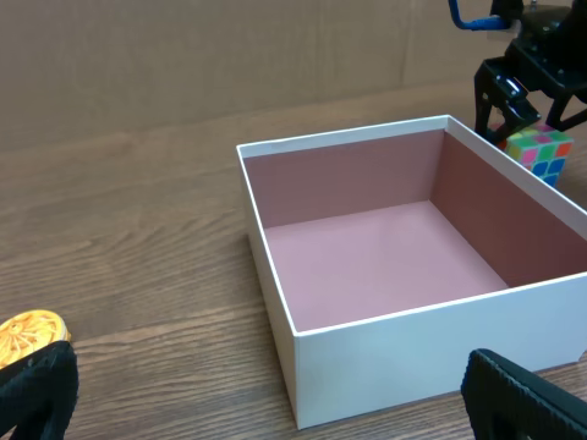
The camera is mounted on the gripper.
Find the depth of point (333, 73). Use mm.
603 mm
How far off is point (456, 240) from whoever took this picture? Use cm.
35.8 cm
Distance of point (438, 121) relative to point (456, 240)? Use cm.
10.5 cm
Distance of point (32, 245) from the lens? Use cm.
36.5 cm
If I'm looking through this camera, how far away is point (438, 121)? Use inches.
13.7 in
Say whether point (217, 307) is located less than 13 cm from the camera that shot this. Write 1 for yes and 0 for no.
0
